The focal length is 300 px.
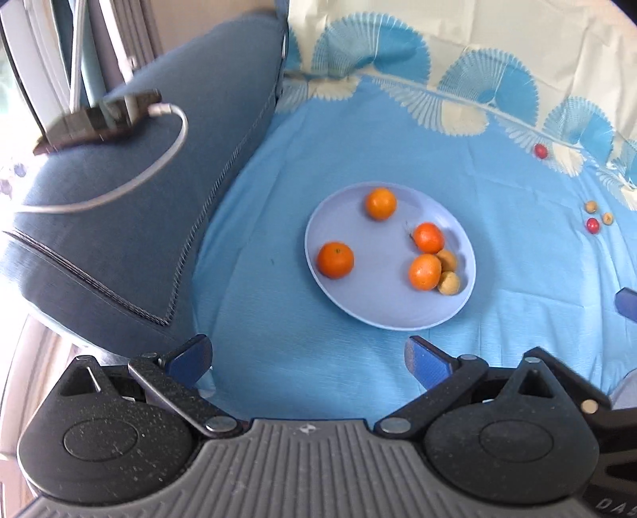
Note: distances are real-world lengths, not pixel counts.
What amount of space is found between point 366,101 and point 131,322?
52.4 centimetres

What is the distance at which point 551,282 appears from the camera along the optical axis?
0.310m

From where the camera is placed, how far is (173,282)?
0.257 metres

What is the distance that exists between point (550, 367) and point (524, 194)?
0.454 m

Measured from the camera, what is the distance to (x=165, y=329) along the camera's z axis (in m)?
0.230

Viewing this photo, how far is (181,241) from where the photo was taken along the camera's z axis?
27.7 cm

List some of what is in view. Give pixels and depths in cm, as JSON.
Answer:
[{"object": "plate", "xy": [346, 302], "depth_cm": 29.2}]

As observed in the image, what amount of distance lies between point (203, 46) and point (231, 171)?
0.231 meters

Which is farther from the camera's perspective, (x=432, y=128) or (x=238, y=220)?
(x=432, y=128)

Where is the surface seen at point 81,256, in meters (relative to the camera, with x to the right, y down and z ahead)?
(-0.165, -0.007, 0.167)

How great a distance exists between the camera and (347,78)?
0.519m

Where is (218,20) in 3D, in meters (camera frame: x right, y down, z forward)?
(-0.269, -0.719, 0.610)

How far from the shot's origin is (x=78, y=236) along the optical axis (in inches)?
6.60

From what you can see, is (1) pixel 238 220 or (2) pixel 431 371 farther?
(1) pixel 238 220

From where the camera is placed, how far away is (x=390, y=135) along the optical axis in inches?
17.76

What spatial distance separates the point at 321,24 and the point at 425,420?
0.644 metres

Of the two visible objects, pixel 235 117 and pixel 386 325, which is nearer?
pixel 386 325

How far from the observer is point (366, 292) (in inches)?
11.84
